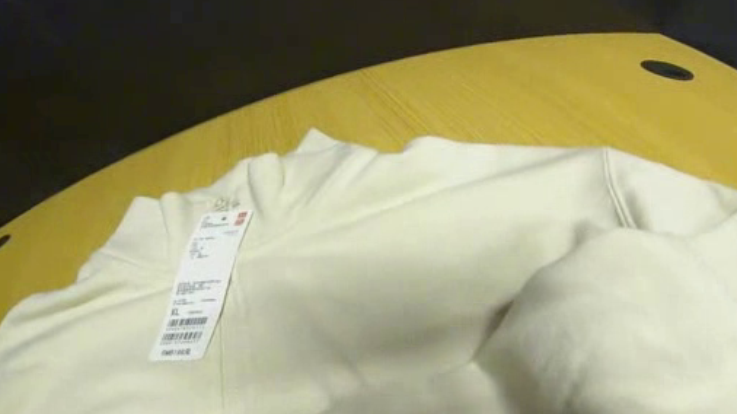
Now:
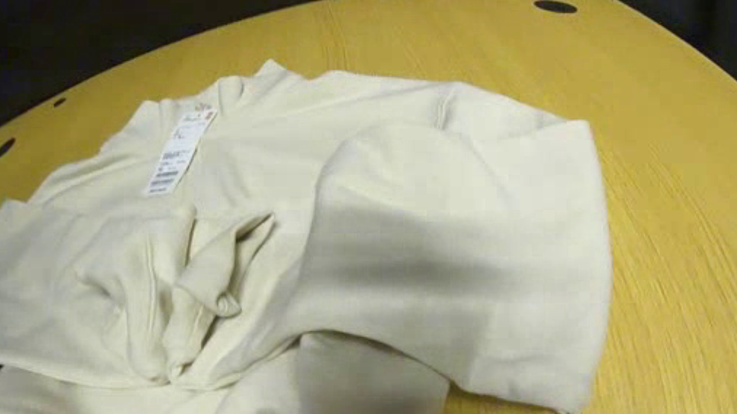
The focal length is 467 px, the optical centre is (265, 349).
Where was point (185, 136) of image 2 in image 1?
[209, 254]
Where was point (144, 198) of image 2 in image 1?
[157, 366]
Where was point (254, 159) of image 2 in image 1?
[336, 295]
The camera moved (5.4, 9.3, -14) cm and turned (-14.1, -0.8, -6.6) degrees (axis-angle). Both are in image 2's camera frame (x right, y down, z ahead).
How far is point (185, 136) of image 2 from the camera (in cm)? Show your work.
In image 1: (209, 254)
Lens distortion: too large to triangulate
Estimated depth ≈ 38.5 cm
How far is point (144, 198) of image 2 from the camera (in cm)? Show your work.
In image 1: (157, 366)
Lens distortion: too large to triangulate
Estimated depth ≈ 37.1 cm
